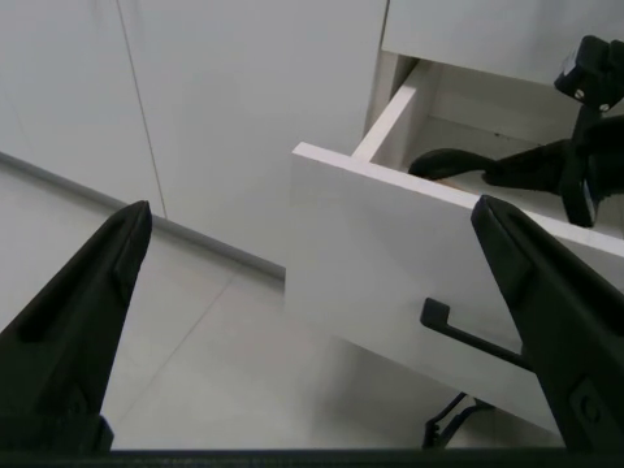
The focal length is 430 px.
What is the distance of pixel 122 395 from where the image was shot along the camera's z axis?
0.690 m

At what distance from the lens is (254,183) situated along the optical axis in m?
0.686

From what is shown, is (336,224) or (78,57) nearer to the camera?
(336,224)

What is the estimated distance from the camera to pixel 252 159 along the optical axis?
0.656m

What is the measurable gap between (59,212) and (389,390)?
0.821m

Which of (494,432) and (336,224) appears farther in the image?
(494,432)

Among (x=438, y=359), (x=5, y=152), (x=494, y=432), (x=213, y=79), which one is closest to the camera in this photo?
(x=438, y=359)

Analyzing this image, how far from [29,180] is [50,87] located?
1.197 feet

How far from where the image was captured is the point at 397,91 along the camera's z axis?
0.536 m

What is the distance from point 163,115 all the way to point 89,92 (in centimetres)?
16.3

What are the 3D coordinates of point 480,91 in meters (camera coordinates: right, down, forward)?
(0.257, -0.217, 0.658)

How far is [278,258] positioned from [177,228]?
0.279m

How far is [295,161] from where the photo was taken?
1.078 ft

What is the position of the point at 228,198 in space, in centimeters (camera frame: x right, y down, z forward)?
(-14.6, -6.2, 73.0)

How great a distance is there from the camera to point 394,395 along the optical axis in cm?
71.8

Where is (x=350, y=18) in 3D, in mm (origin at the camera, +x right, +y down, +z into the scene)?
(43, -243, 479)

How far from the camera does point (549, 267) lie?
0.103 meters

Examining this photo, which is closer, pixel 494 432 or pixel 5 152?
pixel 494 432

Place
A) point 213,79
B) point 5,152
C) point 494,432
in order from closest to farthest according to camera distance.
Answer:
point 213,79 → point 494,432 → point 5,152

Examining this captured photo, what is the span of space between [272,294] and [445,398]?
364 mm

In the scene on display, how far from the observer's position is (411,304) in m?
0.373

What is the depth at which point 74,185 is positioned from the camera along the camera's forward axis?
983mm

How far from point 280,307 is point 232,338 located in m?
0.112
